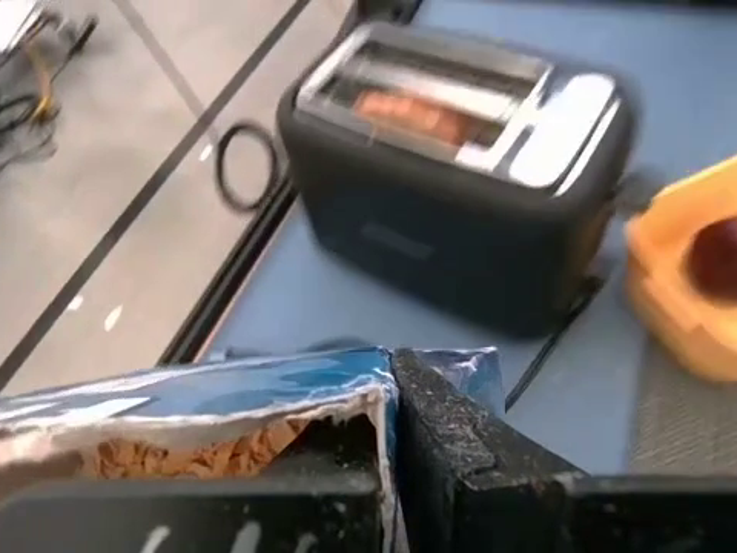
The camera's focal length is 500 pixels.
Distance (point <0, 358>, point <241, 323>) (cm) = 150
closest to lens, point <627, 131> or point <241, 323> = point <627, 131>
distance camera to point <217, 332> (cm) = 47
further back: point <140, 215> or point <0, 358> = point <140, 215>
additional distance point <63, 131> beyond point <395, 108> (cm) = 179
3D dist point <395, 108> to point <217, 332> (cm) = 28
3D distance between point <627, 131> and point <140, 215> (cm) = 175
